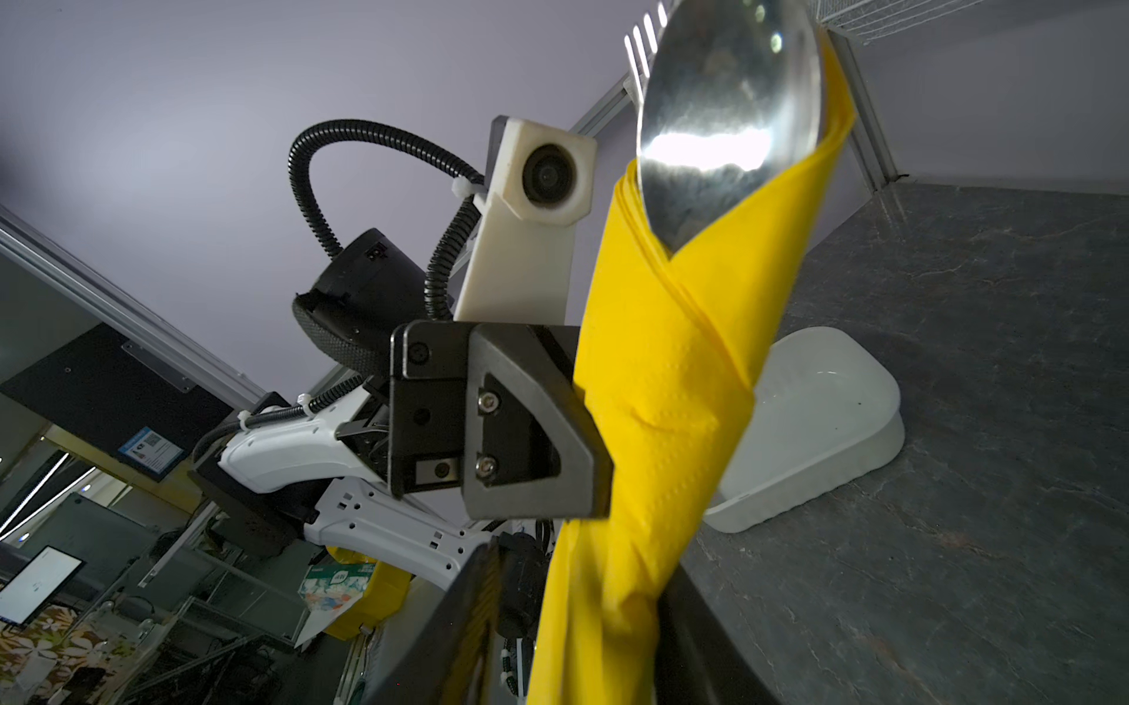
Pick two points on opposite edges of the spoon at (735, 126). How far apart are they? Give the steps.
Physical span ≈ 3.1 cm
Edge pixels: (639, 126), (821, 126)
Apparent span = 821 - 639 = 182 px
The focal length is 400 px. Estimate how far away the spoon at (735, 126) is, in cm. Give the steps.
Depth = focal length * physical span / apparent span = 400 * 3.1 / 182 = 6.8 cm
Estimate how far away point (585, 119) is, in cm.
57.3
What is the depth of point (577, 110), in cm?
58.9
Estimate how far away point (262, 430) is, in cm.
33.0
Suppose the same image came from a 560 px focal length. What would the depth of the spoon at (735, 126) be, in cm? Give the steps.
Depth = focal length * physical span / apparent span = 560 * 3.1 / 182 = 9.5 cm
